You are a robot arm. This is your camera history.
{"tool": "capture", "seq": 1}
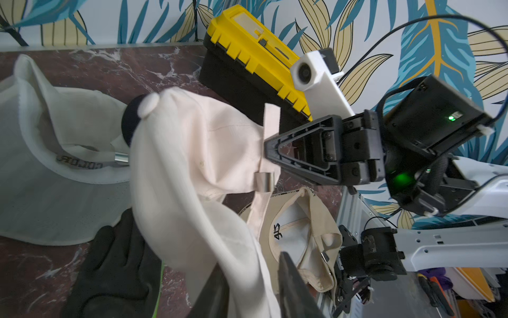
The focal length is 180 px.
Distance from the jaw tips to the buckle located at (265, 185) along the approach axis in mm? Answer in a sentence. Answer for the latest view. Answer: Along the gripper's pointing direction, the buckle located at (265, 185) lies ahead of the fingertips by 64 millimetres.
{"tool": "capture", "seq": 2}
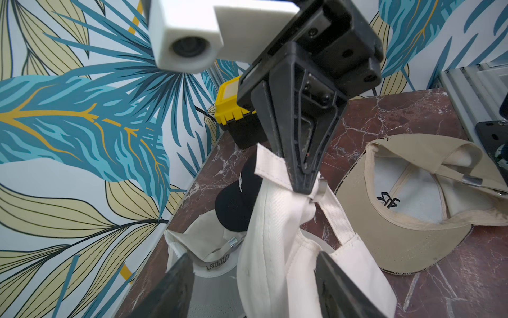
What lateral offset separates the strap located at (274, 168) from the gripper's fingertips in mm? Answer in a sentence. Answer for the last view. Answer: To be in line with the strap located at (274, 168), the fingertips should slide 13 millimetres to the right.
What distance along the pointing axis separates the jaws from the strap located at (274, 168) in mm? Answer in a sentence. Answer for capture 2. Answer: Along the tool axis, the strap located at (274, 168) sits beyond the tool tip by 34 millimetres.
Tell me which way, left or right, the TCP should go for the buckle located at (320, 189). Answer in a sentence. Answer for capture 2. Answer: Measured against the claw, the buckle located at (320, 189) lies right.
